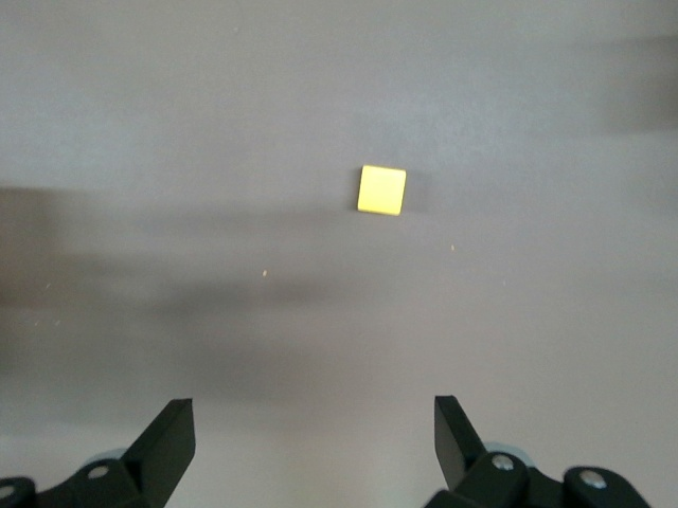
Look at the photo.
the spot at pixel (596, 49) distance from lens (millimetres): 462
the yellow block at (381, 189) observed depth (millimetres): 471
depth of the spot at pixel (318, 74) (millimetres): 491
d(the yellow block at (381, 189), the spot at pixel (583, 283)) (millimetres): 289
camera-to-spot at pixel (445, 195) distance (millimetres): 510
